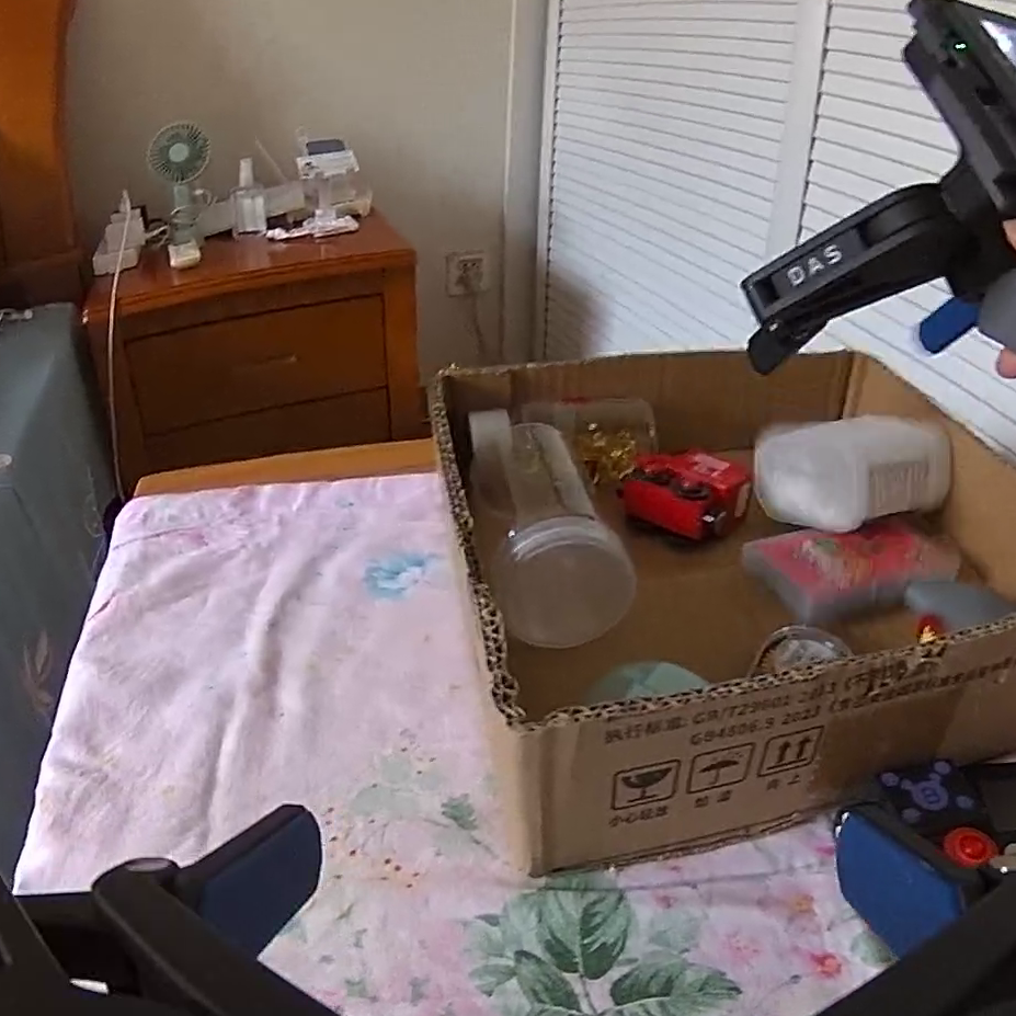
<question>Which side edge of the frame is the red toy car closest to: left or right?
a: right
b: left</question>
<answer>a</answer>
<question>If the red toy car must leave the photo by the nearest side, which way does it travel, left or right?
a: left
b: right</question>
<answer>b</answer>
